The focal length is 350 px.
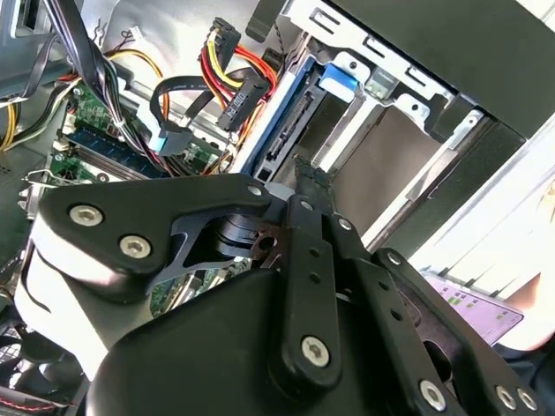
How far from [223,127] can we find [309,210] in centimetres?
5.1

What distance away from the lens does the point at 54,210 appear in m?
0.069

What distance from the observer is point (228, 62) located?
177mm

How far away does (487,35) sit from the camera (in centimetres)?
13.4

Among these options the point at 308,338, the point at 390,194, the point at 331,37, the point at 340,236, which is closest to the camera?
the point at 308,338

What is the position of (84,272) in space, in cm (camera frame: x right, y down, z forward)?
(-3.7, 1.2, 6.7)

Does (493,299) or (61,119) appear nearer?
(61,119)

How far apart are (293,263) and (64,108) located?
0.324 meters

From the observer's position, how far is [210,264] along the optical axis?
11.1 cm

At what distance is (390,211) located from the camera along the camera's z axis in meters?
0.182

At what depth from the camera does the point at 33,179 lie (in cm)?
32.1

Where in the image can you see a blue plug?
[165,138]

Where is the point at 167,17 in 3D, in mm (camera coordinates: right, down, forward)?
(-91, -158, 286)

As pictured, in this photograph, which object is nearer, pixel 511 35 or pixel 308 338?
pixel 308 338

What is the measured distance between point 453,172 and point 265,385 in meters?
0.139

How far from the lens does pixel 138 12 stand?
285mm

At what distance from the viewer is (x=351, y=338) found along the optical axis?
3.16 inches
